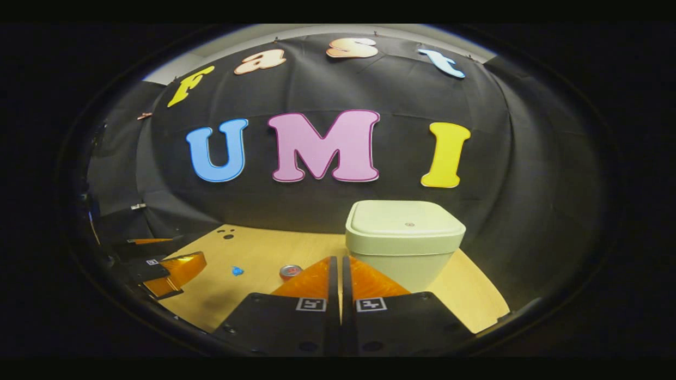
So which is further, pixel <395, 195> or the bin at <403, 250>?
pixel <395, 195>

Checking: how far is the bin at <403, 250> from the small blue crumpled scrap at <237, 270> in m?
0.519

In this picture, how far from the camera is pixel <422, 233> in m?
0.222

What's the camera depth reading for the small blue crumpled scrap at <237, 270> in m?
0.407

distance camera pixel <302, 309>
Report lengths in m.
0.056

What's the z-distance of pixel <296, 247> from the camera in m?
0.621

